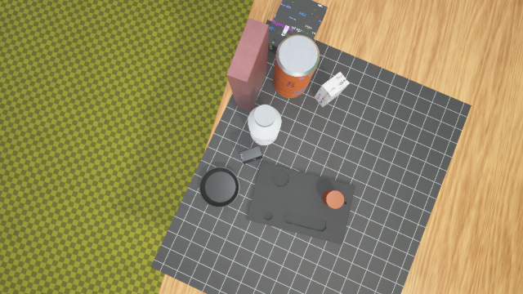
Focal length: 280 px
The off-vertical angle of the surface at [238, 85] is 0 deg.
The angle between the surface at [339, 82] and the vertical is 90 deg.
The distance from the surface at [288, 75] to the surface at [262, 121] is 9 centimetres.
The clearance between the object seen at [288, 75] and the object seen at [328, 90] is 2 centimetres.
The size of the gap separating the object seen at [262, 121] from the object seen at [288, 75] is 5 centimetres.
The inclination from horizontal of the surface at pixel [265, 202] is 0 deg.
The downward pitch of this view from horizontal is 84 deg.
